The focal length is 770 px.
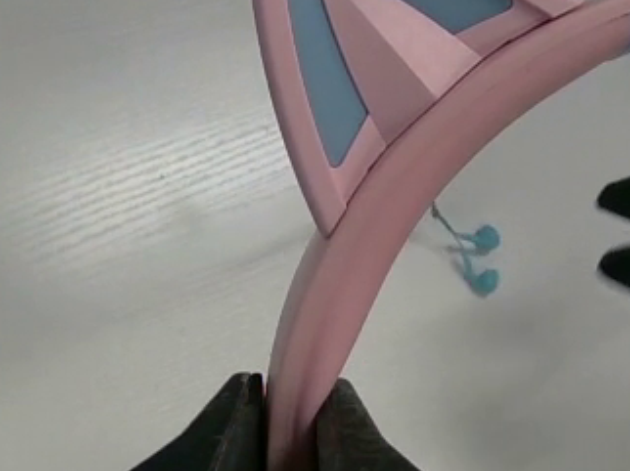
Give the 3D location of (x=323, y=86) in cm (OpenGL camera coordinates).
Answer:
(0.1, 2.3, -12.0)

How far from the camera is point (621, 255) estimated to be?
0.330 m

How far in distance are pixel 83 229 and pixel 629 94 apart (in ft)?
1.371

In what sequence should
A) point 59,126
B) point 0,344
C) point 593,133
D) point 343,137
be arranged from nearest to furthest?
point 343,137 < point 0,344 < point 59,126 < point 593,133

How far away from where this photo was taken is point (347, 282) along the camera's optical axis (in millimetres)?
122

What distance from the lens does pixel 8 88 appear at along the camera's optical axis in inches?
17.15

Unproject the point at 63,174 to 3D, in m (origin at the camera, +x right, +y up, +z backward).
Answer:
(-0.141, 0.033, -0.436)

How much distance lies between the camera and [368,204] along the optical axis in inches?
4.75

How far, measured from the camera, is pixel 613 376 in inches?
21.21

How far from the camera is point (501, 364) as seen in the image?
509mm

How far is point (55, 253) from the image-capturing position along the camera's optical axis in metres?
0.425

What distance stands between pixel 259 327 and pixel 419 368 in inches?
4.32

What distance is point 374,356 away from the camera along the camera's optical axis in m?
0.478

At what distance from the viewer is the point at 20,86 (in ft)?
1.437

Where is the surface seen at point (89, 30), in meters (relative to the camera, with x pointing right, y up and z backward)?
(-0.132, 0.119, -0.458)

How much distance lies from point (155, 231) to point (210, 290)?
0.152 feet

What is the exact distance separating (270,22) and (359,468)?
67mm

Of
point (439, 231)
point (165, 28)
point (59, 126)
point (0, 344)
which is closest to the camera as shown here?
point (0, 344)

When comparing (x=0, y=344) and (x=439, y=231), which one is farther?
(x=439, y=231)

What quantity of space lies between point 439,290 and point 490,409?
0.086 meters

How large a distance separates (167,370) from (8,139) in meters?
0.155

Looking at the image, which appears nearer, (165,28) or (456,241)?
(165,28)

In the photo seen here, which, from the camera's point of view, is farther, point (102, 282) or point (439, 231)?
point (439, 231)
